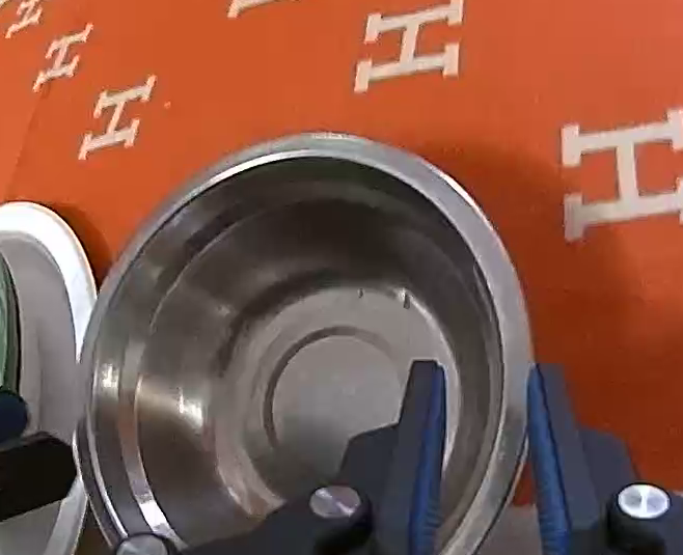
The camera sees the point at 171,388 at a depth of 219 millimetres.
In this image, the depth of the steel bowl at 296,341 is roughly 218 millimetres.
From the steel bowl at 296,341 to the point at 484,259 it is 84 millimetres.
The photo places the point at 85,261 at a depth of 274 millimetres.
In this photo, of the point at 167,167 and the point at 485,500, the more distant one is the point at 167,167.
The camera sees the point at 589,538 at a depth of 73 millimetres.
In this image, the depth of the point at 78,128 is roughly 346 millimetres.
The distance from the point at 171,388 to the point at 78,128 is 201 millimetres.
